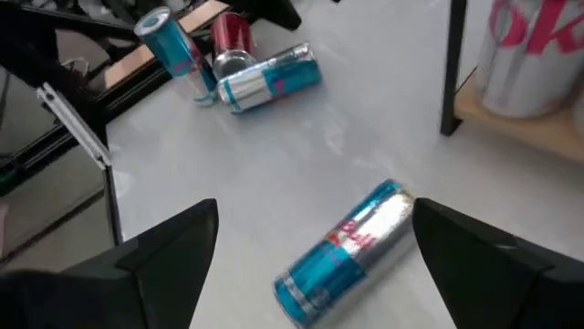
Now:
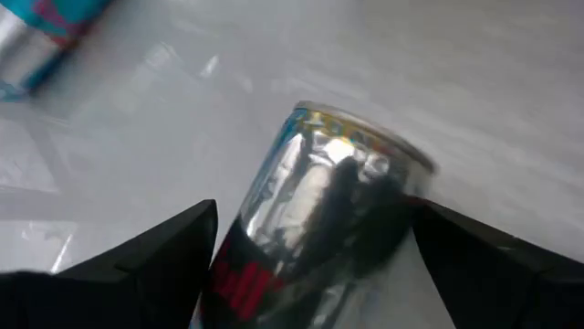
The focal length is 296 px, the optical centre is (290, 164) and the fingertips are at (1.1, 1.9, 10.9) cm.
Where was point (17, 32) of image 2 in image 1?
[261, 87]
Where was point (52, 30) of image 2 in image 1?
[274, 91]
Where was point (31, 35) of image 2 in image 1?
[265, 90]
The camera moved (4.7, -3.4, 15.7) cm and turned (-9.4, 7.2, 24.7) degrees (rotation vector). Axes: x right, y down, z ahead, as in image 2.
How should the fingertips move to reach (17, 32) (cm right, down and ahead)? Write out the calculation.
Same point in image 1: (261, 87)
Lens distortion: small
Without the rotation = (261, 87) rotated by (9.4, -7.2, -24.7) degrees = (178, 60)
Shift in x = 178 - 17 = 161 px
Pixels from centre = 178 - 290 = -112 px
Depth = (focal length * move right - pixels from centre * move ahead) / shift = (296 * 4.7 - (-112) * 15.7) / 161 = (1391.2 - (-1758.4)) / 161 = 3149.6 / 161 = 19.6 cm
Right of the camera = (x - centre x) * depth / focal length = (17 - 290) * 19.6 / 296 = -18.1 cm
Down from the camera = (y - centre y) * depth / focal length = (32 - 164) * 19.6 / 296 = -8.7 cm
Offset = (right, down, depth) - fingertips = (-18.1, -8.7, 19.6) - (1.1, 1.9, 10.9) = (-19.2, -10.6, 8.7) cm
Between the fingers? no
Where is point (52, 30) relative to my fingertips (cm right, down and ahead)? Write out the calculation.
Same point in image 1: (274, 91)
Lens distortion: small
Without the rotation = (274, 91) rotated by (9.4, -7.2, -24.7) degrees = (193, 59)
Shift in x = 193 - 52 = 141 px
Pixels from centre = 193 - 290 = -97 px
Depth = (focal length * move right - pixels from centre * move ahead) / shift = (296 * 4.7 - (-97) * 15.7) / 141 = (1391.2 - (-1522.9)) / 141 = 2914.1 / 141 = 20.7 cm
Right of the camera: about -16.9 cm
Down from the camera: about -9.4 cm
Offset = (right, down, depth) - fingertips = (-16.9, -9.4, 20.7) - (1.1, 1.9, 10.9) = (-18.0, -11.3, 9.8) cm
Between the fingers? no
